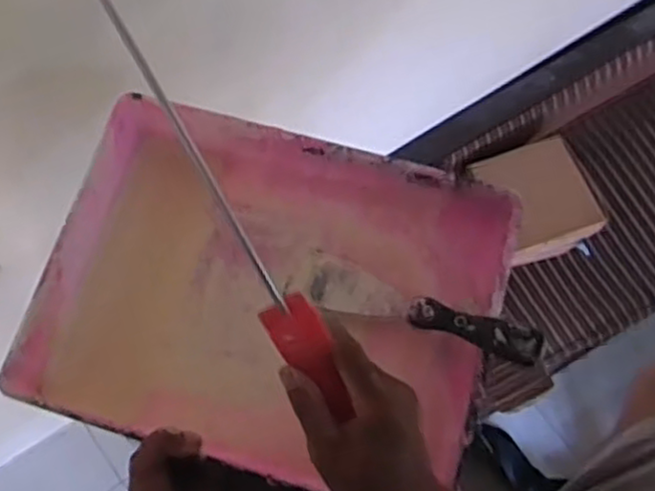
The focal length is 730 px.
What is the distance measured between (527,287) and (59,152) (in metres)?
1.606

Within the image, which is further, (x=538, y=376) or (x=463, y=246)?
(x=538, y=376)

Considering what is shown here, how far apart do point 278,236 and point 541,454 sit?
7.126 feet

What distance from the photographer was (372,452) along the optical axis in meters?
0.449

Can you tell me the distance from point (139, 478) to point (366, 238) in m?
0.275

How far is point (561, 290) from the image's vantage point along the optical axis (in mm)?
2169

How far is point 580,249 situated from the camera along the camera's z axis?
2266 mm

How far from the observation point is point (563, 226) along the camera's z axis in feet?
6.754

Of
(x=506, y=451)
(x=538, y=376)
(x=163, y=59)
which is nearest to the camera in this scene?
(x=163, y=59)

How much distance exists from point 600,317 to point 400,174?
5.875ft

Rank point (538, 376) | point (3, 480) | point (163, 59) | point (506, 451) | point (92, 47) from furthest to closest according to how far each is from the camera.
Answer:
point (506, 451) > point (3, 480) > point (538, 376) > point (163, 59) > point (92, 47)

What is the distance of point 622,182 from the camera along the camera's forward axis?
2.335 m

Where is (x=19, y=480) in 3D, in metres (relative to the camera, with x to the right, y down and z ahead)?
(-1.018, 0.782, 2.310)

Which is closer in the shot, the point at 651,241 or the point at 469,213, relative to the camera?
the point at 469,213

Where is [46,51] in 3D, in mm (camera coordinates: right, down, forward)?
(-276, -192, 695)

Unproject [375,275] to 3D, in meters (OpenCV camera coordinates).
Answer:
(0.040, 0.026, 0.635)

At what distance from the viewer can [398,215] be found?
2.115ft

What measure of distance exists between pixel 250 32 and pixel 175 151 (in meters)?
0.417

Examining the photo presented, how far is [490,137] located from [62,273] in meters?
1.620

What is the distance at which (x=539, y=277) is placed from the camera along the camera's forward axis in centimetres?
212.5

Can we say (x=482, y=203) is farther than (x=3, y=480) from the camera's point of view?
No

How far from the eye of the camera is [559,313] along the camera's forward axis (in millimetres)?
2181

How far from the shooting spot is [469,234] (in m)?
0.629
